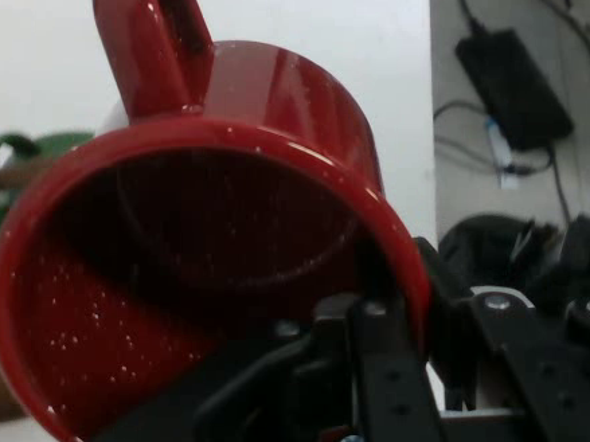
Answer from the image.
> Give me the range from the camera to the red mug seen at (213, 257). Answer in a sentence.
Measured from the camera, the red mug seen at (213, 257) is 23.3 cm away.
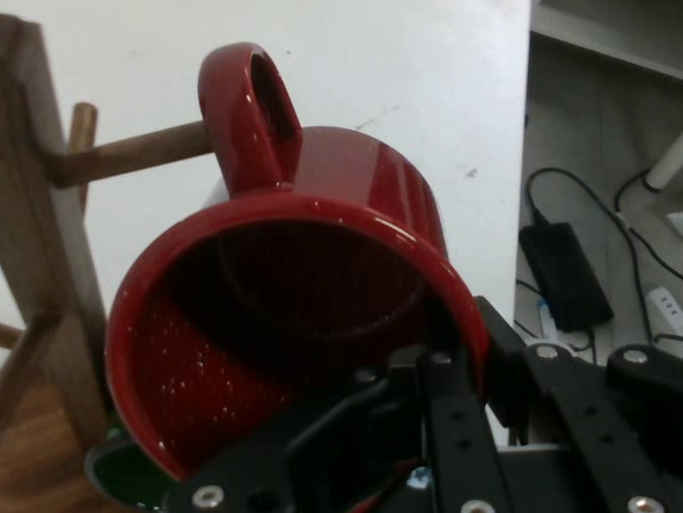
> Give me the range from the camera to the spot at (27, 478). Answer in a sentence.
Measured from the camera, the spot at (27, 478) is 38.4 cm away.
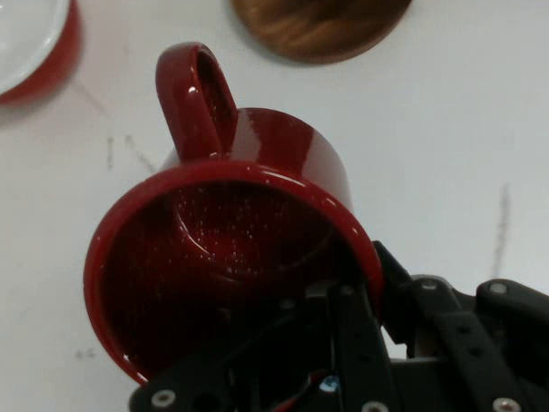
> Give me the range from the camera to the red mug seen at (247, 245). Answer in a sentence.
Measured from the camera, the red mug seen at (247, 245) is 23.2 cm away.
